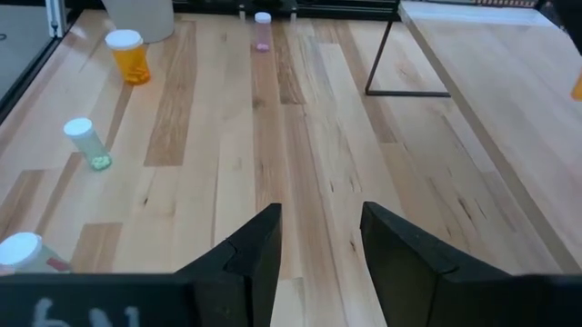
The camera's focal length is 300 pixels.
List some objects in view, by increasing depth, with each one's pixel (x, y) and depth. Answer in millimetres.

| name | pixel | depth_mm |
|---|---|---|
| white bucket | [21, 252] | 220 |
| wooden board | [512, 74] | 291 |
| clear green vial | [81, 131] | 300 |
| orange pill bottle | [127, 47] | 402 |
| white bucket | [153, 19] | 495 |
| pink vial | [262, 20] | 500 |

